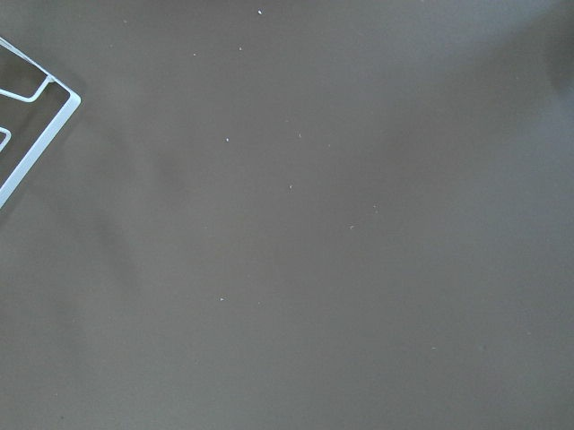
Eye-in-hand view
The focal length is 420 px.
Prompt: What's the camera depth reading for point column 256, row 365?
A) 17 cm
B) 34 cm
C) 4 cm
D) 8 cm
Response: B) 34 cm

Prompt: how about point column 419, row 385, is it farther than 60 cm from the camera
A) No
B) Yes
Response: A) No

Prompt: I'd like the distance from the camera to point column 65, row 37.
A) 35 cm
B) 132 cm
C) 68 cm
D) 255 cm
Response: A) 35 cm

